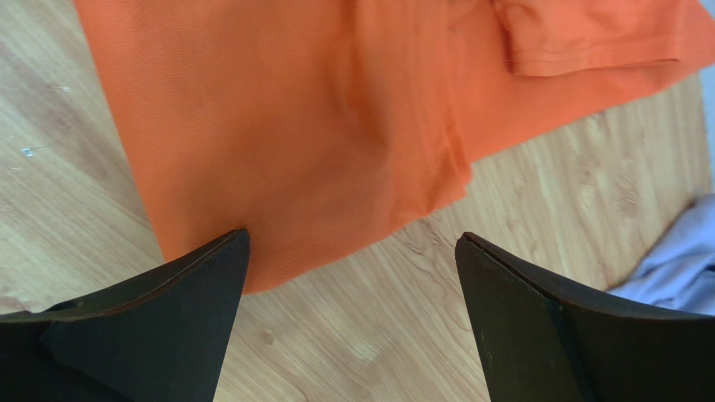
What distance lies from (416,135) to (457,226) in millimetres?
78

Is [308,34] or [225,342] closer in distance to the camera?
[225,342]

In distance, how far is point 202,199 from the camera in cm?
15.9

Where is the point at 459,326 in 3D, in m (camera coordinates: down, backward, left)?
(0.092, -0.261, -0.077)

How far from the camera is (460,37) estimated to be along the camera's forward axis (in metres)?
0.208

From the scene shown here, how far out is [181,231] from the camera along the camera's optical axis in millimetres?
159

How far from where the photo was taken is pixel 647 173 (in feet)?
1.115

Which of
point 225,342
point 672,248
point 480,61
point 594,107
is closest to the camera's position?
point 225,342

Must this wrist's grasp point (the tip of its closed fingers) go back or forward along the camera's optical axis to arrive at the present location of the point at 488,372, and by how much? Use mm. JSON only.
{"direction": "back", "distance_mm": 32}

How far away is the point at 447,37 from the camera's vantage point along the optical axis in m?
0.198

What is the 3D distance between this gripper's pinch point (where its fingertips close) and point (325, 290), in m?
0.066

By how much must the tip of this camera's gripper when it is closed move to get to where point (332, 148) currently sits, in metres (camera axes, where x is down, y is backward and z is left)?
(-0.042, -0.027, 0.009)

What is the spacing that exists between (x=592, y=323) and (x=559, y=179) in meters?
0.249

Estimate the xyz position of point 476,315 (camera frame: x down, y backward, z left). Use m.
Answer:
(0.041, -0.126, -0.044)

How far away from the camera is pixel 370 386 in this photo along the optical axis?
0.233m

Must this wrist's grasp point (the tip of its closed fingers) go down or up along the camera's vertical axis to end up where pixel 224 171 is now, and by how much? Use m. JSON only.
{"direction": "up", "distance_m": 0.030}

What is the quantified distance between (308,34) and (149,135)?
0.268ft

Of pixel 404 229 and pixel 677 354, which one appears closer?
pixel 677 354

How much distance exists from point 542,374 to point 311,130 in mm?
132

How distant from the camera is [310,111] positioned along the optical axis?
0.171 metres

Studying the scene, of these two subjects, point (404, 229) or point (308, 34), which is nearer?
point (308, 34)

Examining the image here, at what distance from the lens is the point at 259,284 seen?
0.177 meters

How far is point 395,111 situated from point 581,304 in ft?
0.431

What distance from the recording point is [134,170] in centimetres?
14.8

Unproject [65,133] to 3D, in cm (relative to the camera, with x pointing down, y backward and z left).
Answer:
(-2.6, -13.8, 11.1)

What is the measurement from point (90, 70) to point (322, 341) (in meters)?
0.172

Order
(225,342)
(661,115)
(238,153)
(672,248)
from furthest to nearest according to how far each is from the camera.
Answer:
(672,248), (661,115), (238,153), (225,342)
